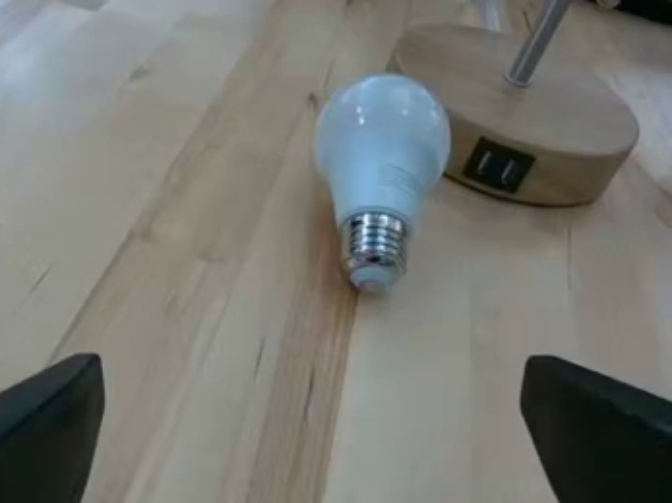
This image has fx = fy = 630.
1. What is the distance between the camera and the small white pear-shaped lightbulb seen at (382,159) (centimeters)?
24.8 cm.
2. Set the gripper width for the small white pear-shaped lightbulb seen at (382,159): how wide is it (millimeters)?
44 mm.
